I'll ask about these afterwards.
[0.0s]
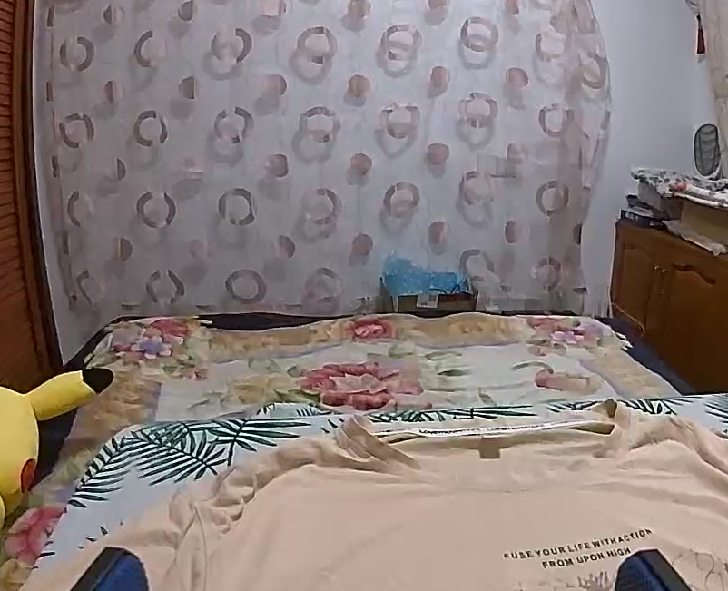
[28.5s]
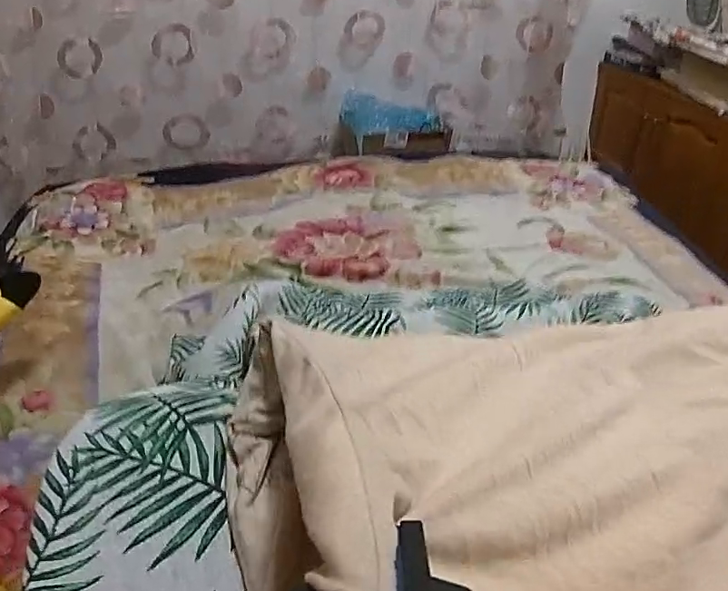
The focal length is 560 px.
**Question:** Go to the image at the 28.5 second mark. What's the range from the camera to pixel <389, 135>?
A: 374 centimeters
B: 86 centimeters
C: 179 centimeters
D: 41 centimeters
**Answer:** C

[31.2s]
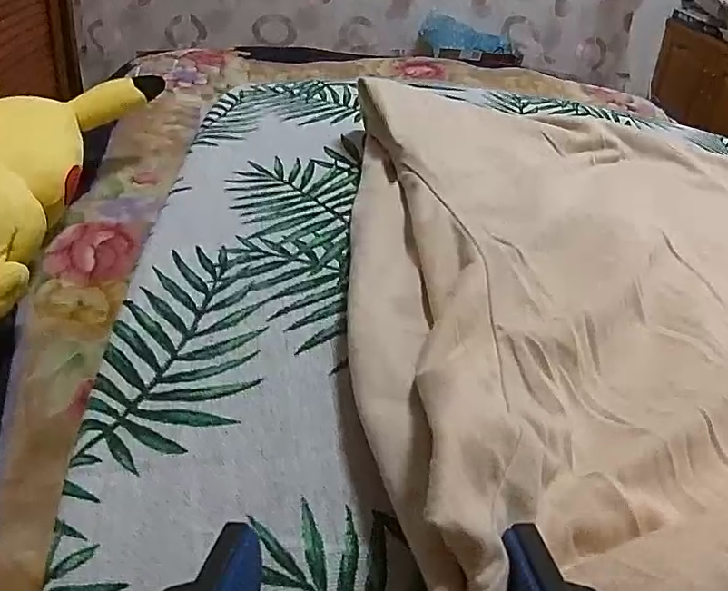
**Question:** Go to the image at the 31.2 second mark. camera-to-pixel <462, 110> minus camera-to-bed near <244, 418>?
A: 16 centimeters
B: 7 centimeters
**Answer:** A

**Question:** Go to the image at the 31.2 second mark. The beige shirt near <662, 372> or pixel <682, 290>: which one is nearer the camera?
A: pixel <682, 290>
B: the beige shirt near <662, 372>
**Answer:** B

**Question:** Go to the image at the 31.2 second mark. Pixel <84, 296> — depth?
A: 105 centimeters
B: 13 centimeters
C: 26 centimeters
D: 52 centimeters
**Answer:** D

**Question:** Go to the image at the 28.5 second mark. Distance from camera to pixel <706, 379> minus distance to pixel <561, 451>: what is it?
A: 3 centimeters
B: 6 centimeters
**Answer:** B

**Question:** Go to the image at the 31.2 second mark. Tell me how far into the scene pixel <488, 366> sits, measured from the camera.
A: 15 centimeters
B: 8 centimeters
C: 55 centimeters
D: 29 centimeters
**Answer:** A

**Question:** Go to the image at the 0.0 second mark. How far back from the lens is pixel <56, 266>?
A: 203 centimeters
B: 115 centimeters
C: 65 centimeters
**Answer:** A

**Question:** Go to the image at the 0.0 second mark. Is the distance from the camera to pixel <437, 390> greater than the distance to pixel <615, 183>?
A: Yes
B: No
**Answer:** B

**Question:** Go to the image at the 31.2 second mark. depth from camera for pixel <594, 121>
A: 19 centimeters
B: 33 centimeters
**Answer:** B

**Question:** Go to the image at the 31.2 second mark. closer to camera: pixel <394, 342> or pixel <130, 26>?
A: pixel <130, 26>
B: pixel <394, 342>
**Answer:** B

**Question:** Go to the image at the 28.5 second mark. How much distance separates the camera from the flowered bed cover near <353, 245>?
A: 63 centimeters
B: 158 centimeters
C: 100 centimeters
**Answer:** C

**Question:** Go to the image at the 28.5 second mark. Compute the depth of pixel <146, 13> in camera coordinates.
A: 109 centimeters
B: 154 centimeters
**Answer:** B

